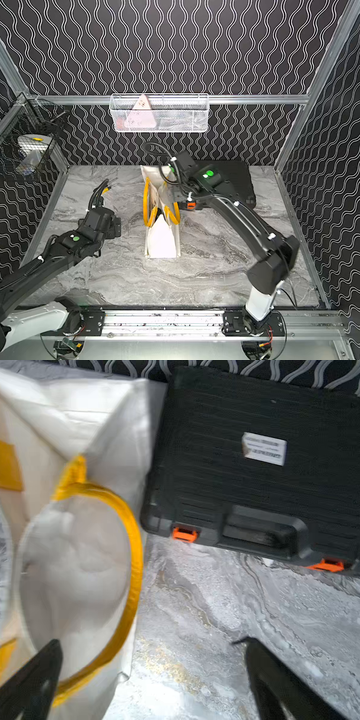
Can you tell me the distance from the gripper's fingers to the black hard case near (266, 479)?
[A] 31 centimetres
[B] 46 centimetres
A
